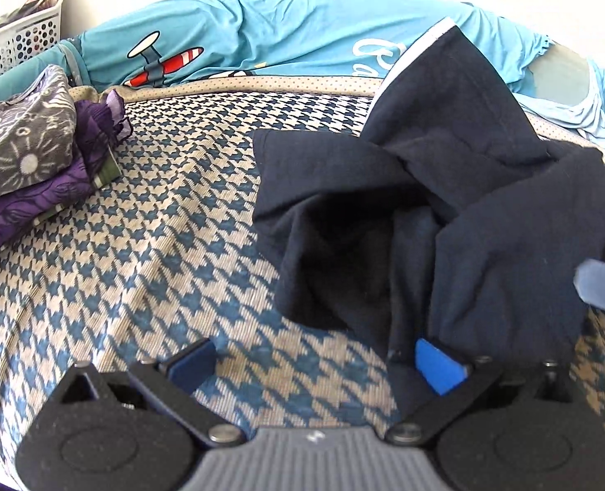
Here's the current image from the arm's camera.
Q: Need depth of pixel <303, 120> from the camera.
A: about 32.9 cm
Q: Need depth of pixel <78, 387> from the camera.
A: about 6.9 cm
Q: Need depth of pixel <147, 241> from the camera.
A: about 20.7 cm
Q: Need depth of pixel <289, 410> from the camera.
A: about 13.0 cm
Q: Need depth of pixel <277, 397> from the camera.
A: about 13.5 cm
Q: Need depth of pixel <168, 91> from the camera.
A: about 41.5 cm
